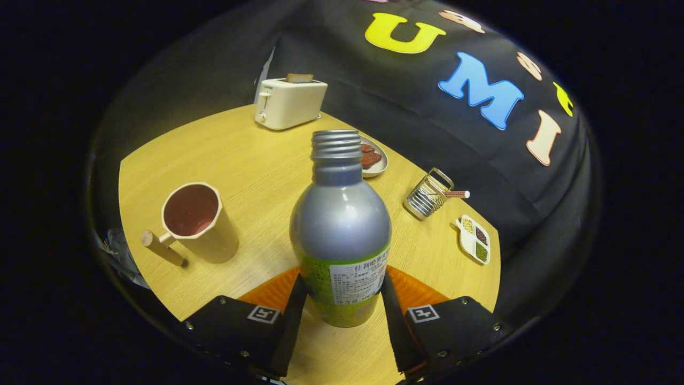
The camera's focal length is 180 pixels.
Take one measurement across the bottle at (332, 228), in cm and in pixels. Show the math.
True span ~ 5.5 cm
Endpoints: (290, 228), (390, 228)
Span in pixels = 390 - 290 = 100 px
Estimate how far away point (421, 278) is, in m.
0.28
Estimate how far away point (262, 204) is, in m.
0.29
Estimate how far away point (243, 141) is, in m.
0.40
